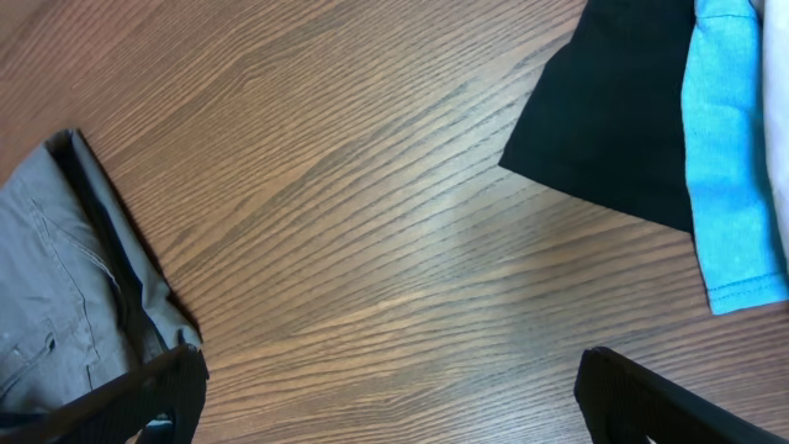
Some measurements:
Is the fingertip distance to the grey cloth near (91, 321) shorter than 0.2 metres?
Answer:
no
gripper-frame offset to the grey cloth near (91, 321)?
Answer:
0.311 metres left, then 0.193 metres down, then 0.255 metres forward
